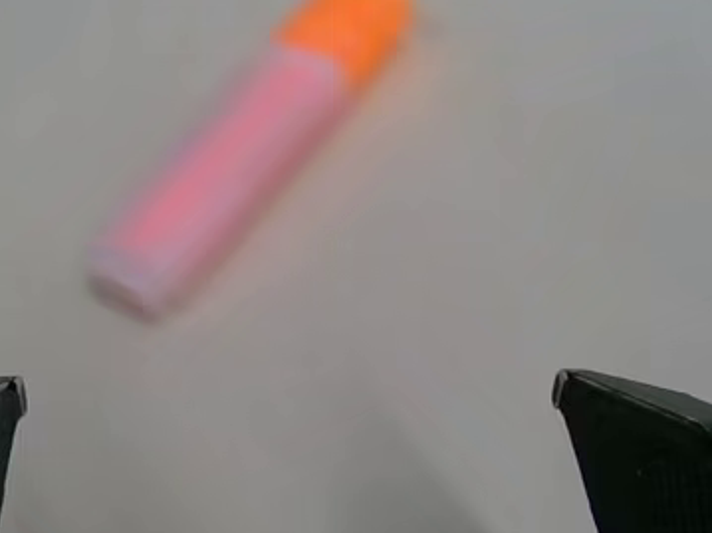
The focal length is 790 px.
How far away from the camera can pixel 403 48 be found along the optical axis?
0.790 feet

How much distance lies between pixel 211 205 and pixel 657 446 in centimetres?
12.9

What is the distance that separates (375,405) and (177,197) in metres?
0.070

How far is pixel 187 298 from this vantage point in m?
0.192

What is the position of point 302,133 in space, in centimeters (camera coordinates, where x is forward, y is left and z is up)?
(20.3, 1.4, 3.4)

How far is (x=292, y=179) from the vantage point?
21.2 cm

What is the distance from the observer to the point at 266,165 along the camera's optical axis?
0.197 m

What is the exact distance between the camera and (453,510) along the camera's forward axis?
0.144 metres

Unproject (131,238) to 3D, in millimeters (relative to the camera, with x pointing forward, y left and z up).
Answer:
(183, 53, 7)

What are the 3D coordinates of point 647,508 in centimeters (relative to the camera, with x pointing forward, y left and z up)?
(8.3, -3.0, -2.5)

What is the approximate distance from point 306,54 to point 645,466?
6.04 inches

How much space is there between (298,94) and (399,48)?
0.164 ft

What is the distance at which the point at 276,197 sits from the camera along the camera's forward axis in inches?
8.25

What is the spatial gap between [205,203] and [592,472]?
0.392ft

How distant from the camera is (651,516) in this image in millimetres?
82

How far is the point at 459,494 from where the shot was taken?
0.145 m

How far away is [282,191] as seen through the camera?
8.28 inches
